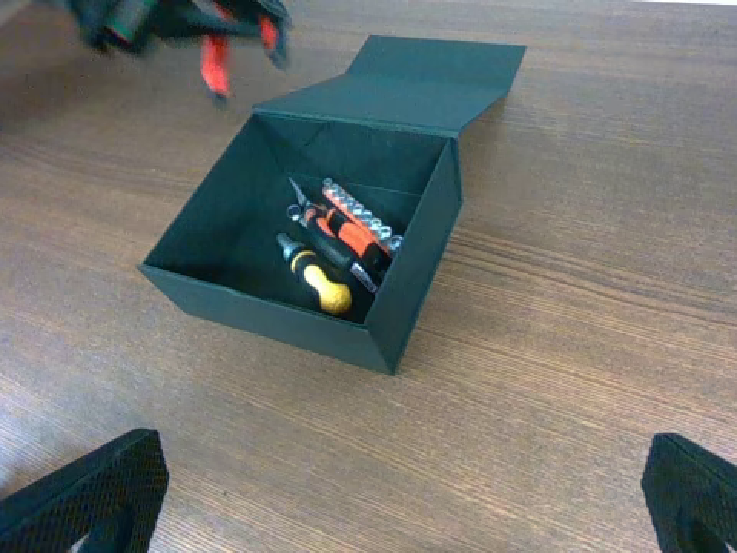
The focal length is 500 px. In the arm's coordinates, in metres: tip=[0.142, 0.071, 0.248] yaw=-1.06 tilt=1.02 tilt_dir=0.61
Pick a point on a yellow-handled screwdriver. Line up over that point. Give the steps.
Yellow-handled screwdriver: pixel (332, 291)
Going straight down, the gripper lands: below the image
Error right in the image ~ -0.096 m
Error up in the image ~ 0.185 m
Image right, in the arm's axes = (cos(yaw), sin(yaw)) = (cos(-1.06), sin(-1.06)) = (0.489, -0.872)
Image up, in the arm's axes = (-sin(yaw), cos(yaw)) = (0.872, 0.489)
Move = error right * image right + error up * image up = -0.096 * (0.489, -0.872) + 0.185 * (0.872, 0.489) = (0.114, 0.174) m
New position = tip + move = (0.142, 0.071) + (0.114, 0.174) = (0.256, 0.245) m
Length of the move = sqrt(0.114**2 + 0.174**2) = 0.208 m
Lined up already (within 0.02 m)? 0.208 >= 0.02, so no
